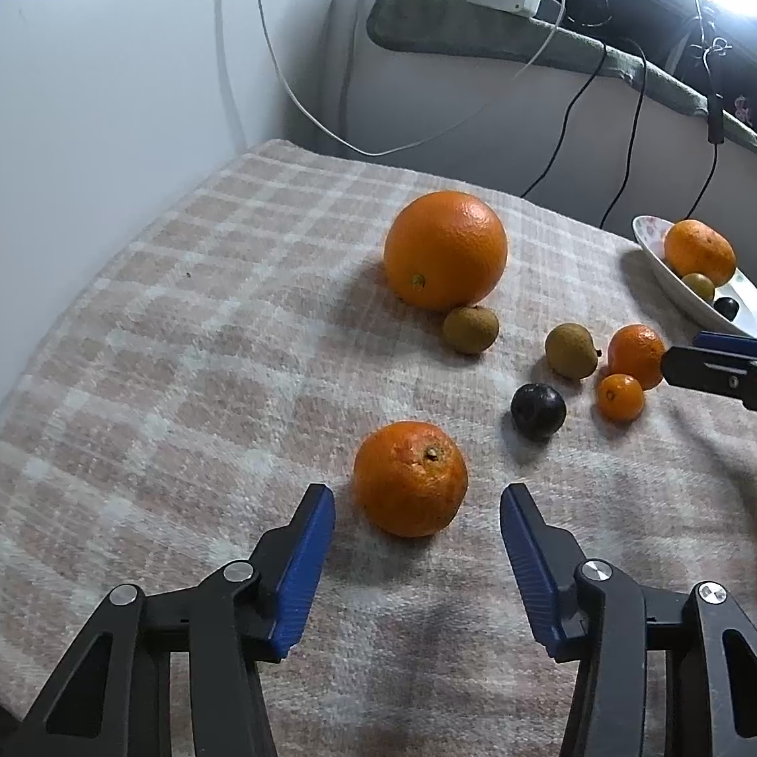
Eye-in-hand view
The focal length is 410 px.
> what depth is the greenish fruit at x=471, y=329 at
Reply in plain English.
Depth: 7.6 in.
> Grasp planning: width of the greenish fruit at x=471, y=329? Reply in plain English.
Somewhere near 1.1 in.
